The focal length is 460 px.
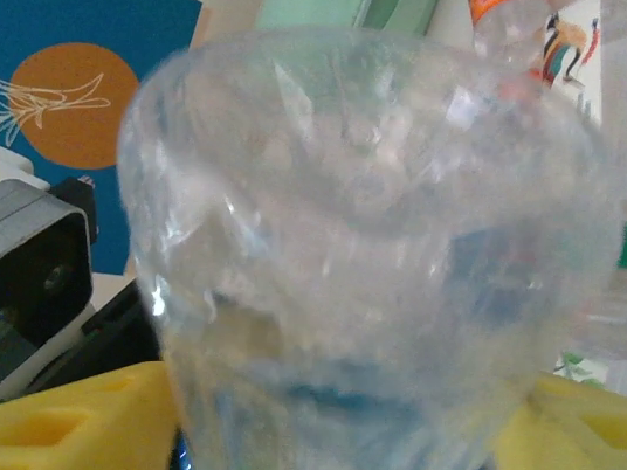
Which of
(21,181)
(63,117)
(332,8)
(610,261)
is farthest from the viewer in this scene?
(63,117)

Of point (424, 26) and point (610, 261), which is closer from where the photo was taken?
point (610, 261)

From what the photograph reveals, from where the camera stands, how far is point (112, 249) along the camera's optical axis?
2.207ft

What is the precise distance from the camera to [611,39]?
31.3 cm

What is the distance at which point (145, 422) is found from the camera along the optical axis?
0.08 metres

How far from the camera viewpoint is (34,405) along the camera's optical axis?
0.07 metres

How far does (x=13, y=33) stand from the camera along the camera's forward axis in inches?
20.91

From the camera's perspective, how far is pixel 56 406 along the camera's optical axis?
73 millimetres

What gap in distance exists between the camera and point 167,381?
93 millimetres

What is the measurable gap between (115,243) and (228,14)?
0.37 meters

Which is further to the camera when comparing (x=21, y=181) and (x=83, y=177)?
(x=83, y=177)

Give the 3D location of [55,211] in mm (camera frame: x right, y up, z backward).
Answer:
(-67, 6, -121)

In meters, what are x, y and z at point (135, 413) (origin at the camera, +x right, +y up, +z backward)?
(-0.029, -0.029, -0.077)

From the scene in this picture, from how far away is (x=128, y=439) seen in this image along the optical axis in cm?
7.5

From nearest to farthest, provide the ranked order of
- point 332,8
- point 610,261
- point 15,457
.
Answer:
point 15,457 < point 610,261 < point 332,8

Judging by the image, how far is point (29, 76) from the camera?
55.3 cm

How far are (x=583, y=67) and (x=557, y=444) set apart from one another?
0.880 feet

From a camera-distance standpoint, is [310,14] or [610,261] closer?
[610,261]

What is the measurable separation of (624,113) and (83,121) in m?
0.59

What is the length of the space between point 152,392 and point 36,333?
0.08 metres

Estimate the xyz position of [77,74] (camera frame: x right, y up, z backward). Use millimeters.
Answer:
(-297, 203, -578)

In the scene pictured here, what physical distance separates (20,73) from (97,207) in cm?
18.9

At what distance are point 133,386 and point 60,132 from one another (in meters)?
0.61
